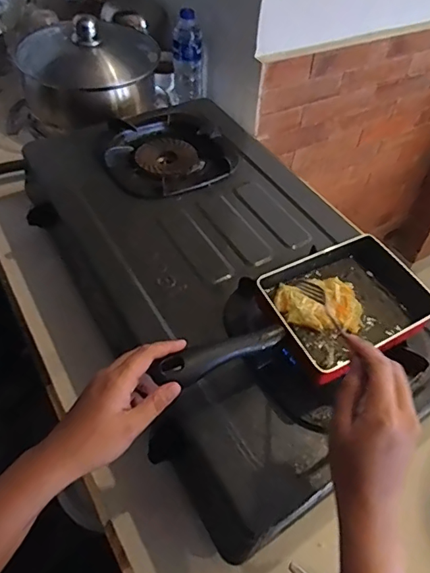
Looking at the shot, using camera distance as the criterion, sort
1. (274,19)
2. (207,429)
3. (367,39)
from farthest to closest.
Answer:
(367,39) > (274,19) > (207,429)

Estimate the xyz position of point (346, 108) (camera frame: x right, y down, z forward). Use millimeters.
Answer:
(342, -466, 1158)

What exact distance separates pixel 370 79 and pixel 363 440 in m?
1.04

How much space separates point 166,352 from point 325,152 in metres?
0.96

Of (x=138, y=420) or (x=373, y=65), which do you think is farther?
(x=373, y=65)

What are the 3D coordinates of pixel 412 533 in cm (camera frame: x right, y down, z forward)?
(23.8, 29.2, 58.0)

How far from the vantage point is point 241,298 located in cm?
60.8

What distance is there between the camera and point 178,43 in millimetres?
999

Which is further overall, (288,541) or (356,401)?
(288,541)

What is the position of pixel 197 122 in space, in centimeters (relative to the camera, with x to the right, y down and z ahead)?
(-3.1, -30.4, 83.5)

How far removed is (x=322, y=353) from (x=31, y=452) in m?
0.30

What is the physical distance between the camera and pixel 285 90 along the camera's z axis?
3.276ft

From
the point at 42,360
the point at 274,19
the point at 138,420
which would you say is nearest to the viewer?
the point at 138,420

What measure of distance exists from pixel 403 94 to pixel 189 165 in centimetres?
80.9

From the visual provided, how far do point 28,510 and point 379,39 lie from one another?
1.14 m

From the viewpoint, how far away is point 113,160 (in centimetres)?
75.7

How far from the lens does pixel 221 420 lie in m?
0.52

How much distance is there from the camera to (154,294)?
24.40 inches

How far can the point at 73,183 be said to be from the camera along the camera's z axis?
0.73 meters

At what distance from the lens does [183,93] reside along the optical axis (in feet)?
3.59

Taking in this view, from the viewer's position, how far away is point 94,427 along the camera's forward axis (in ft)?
1.32

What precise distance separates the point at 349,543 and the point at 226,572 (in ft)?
0.77

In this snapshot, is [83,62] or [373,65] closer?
[83,62]
